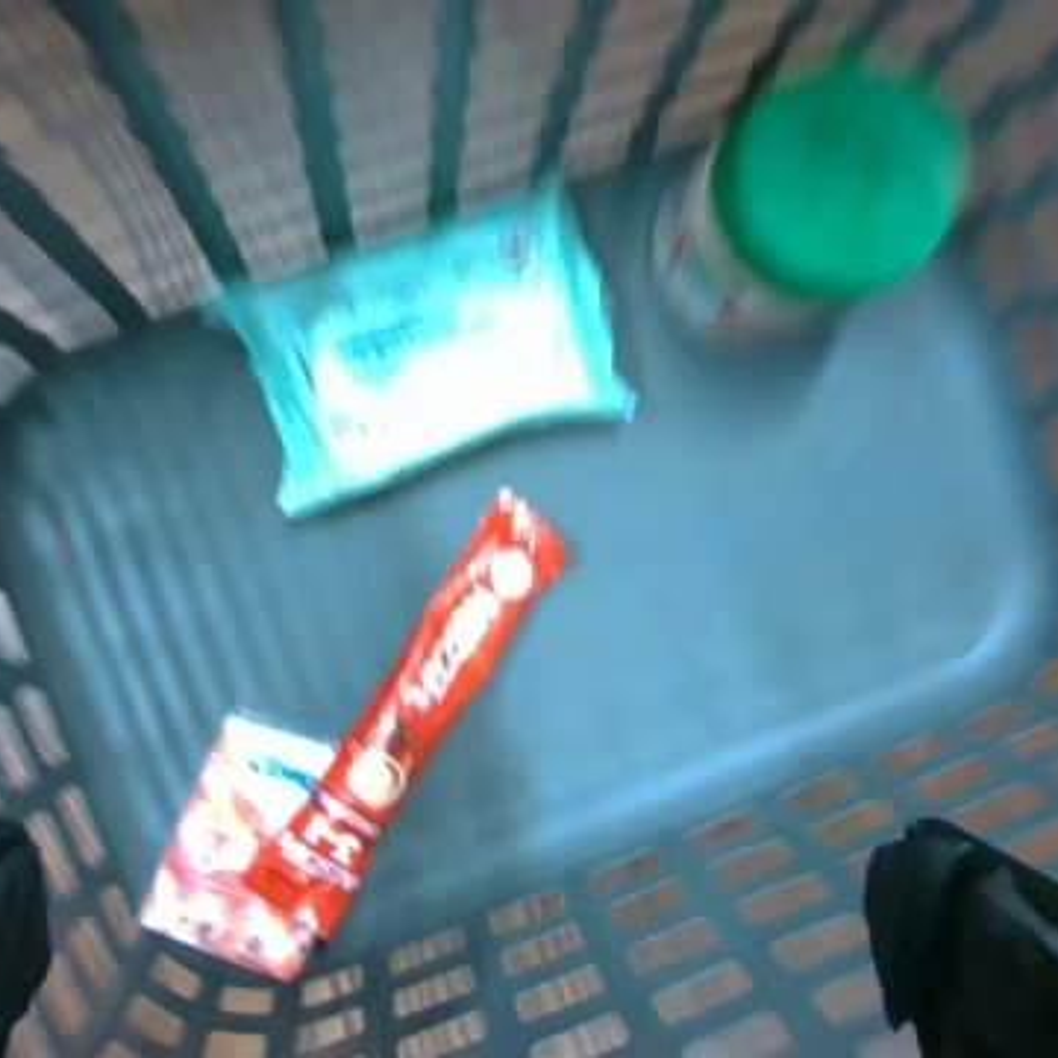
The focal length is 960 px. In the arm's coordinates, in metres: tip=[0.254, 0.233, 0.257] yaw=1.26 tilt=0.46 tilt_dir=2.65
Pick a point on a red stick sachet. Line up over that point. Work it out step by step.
Red stick sachet: pixel (315, 853)
Where the gripper would land: (408, 621)
Gap right in the picture ≈ -0.030 m
Gap up in the picture ≈ -0.071 m
Picture right, in the arm's axes = (cos(yaw), sin(yaw)) = (cos(1.26), sin(1.26)) = (0.306, 0.952)
Picture up, in the arm's axes = (-sin(yaw), cos(yaw)) = (-0.952, 0.306)
Move = gap right · picture right + gap up · picture up = -0.030 · (0.306, 0.952) + (-0.071) · (-0.952, 0.306) = (0.058, -0.050) m
Goal = tip + move = (0.254, 0.233) + (0.058, -0.050) = (0.312, 0.183) m
Distance to move = √(0.058² + (-0.050)²) = 0.077 m
Lined up before the move (within 0.02 m)? 0.077 ≥ 0.02, so no
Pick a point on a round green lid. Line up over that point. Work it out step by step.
Round green lid: pixel (839, 171)
Where the gripper would land: (408, 621)
Gap right in the picture ≈ 0.116 m
Gap up in the picture ≈ 0.134 m
Picture right, in the arm's axes = (cos(yaw), sin(yaw)) = (cos(1.26), sin(1.26)) = (0.306, 0.952)
Picture up, in the arm's axes = (-sin(yaw), cos(yaw)) = (-0.952, 0.306)
Move = gap right · picture right + gap up · picture up = 0.116 · (0.306, 0.952) + 0.134 · (-0.952, 0.306) = (-0.092, 0.151) m
Goal = tip + move = (0.254, 0.233) + (-0.092, 0.151) = (0.162, 0.384) m
Distance to move = √((-0.092)² + 0.151²) = 0.177 m
Lined up before the move (within 0.02 m)? 0.177 ≥ 0.02, so no
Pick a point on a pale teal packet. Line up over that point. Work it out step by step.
Pale teal packet: pixel (427, 348)
Where the gripper would land: (408, 621)
Gap right in the picture ≈ 0.004 m
Gap up in the picture ≈ 0.092 m
Picture right, in the arm's axes = (cos(yaw), sin(yaw)) = (cos(1.26), sin(1.26)) = (0.306, 0.952)
Picture up, in the arm's axes = (-sin(yaw), cos(yaw)) = (-0.952, 0.306)
Move = gap right · picture right + gap up · picture up = 0.004 · (0.306, 0.952) + 0.092 · (-0.952, 0.306) = (-0.086, 0.032) m
Goal = tip + move = (0.254, 0.233) + (-0.086, 0.032) = (0.168, 0.265) m
Distance to move = √((-0.086)² + 0.032²) = 0.092 m
Lined up before the move (within 0.02 m)? 0.092 ≥ 0.02, so no
